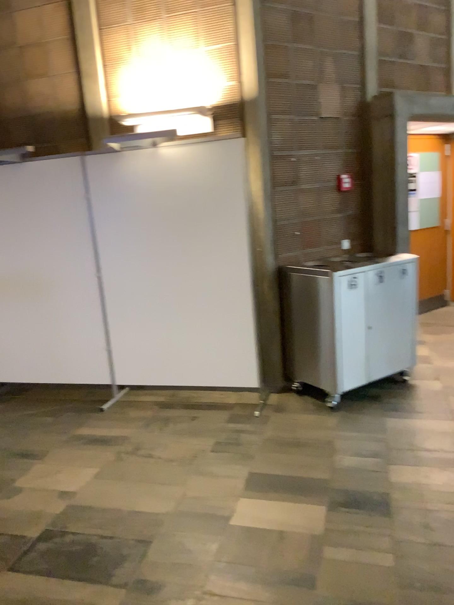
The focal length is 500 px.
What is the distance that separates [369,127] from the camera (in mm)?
4184

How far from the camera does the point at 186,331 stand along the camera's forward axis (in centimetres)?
381

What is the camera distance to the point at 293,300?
12.7 ft

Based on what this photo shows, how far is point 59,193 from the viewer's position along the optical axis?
152 inches

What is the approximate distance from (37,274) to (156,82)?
1756mm

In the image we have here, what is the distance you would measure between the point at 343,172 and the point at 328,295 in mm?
1306

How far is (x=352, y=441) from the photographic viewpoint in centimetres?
311

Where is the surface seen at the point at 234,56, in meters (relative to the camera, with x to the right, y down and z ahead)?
(0.04, -1.73, 3.54)

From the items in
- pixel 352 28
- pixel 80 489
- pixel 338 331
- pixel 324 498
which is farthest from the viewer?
pixel 352 28

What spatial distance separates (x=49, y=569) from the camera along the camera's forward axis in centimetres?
220

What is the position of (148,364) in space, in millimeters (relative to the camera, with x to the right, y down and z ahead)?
(-625, 501, 3971)

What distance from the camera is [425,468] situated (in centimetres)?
276

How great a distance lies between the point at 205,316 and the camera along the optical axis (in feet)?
12.3

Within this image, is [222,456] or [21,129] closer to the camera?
[222,456]

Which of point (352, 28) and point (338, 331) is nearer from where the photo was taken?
point (338, 331)

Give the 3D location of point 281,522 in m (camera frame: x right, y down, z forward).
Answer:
(0.26, 1.06, 2.40)

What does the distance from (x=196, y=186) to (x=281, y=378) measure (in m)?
1.65

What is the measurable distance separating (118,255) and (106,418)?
4.02 feet

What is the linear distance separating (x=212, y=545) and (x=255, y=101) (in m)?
2.83

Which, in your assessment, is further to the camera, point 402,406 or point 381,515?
point 402,406

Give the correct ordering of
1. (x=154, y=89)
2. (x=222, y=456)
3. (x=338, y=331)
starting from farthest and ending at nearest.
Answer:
1. (x=154, y=89)
2. (x=338, y=331)
3. (x=222, y=456)

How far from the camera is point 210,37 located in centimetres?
355

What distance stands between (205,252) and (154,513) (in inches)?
71.4
